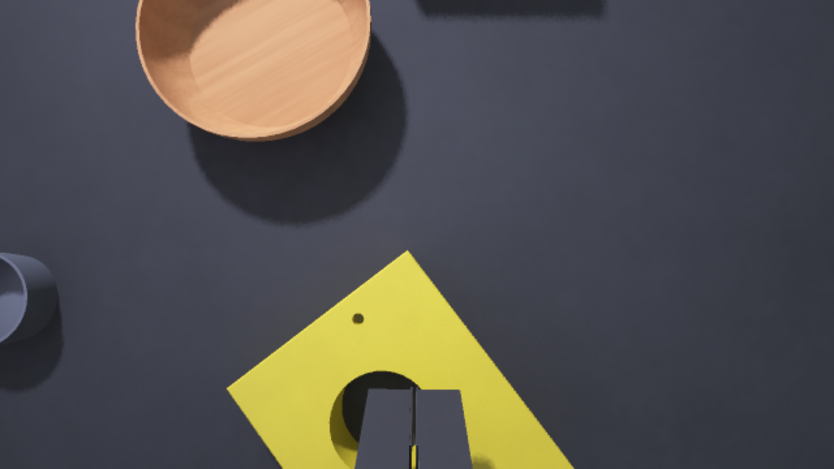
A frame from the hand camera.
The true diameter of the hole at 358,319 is 0.4 cm.
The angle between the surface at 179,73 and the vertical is 38 degrees.
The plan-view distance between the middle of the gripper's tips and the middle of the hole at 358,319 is 3.2 cm.
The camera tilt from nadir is 5 degrees.
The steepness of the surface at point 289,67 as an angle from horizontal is 0 degrees.
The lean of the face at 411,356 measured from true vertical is 90 degrees.
